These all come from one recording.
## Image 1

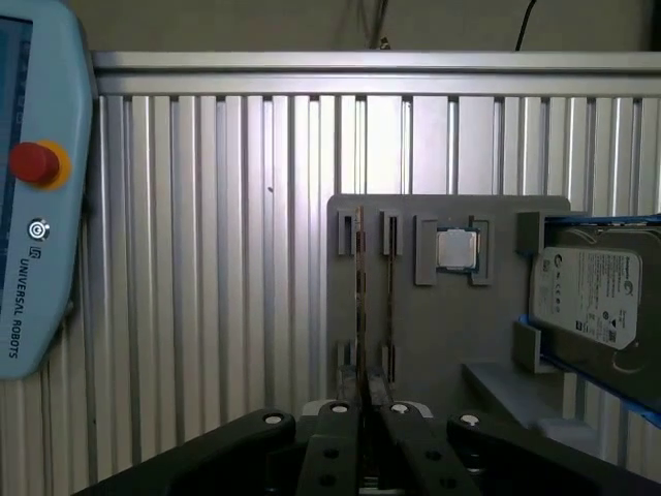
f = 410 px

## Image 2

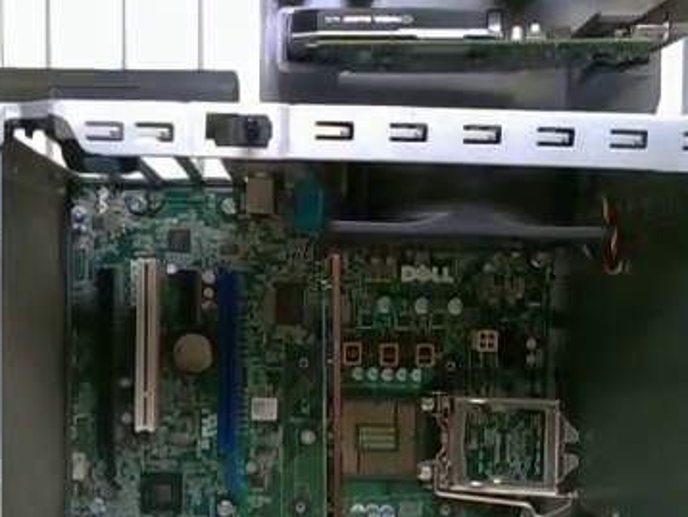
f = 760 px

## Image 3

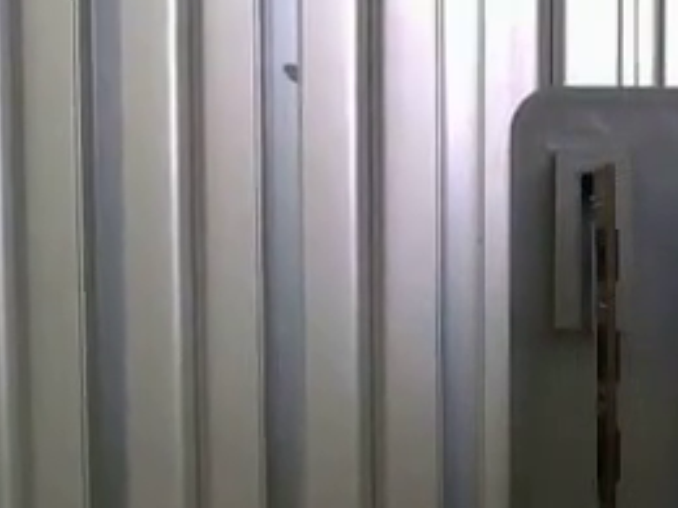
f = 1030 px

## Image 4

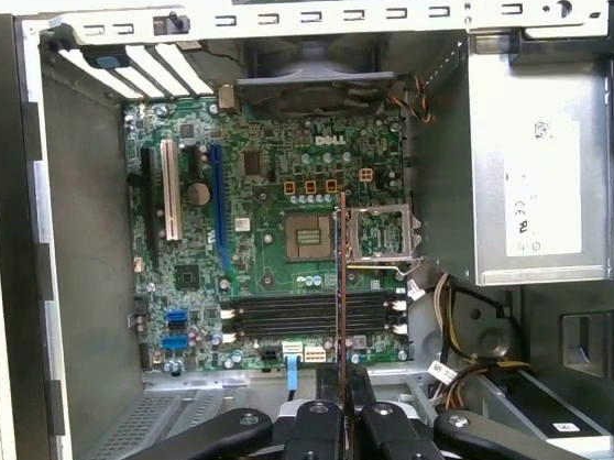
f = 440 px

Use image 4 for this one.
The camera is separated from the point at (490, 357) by 40 cm.
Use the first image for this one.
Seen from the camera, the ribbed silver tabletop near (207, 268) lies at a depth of 35 cm.
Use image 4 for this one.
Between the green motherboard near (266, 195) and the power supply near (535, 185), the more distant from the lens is the green motherboard.
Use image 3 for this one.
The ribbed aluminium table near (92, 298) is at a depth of 24 cm.
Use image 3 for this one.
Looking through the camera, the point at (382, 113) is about 23 cm away.
